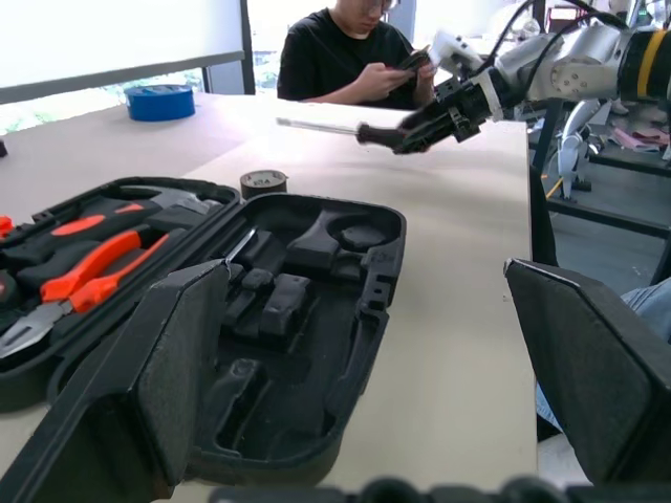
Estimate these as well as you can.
distance from camera to the spot at pixel 336,328? Answer in a sentence.
Along the camera's viewing axis, the spot at pixel 336,328 is 0.247 metres out.

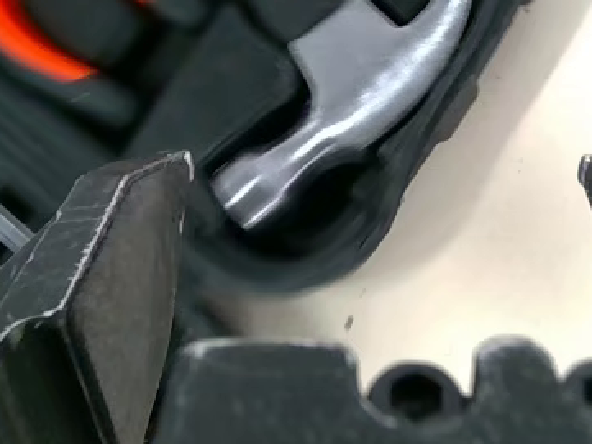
distance from camera to the hammer at pixel 353,74? Answer in a sentence.
Along the camera's viewing axis, the hammer at pixel 353,74 is 0.168 metres out.

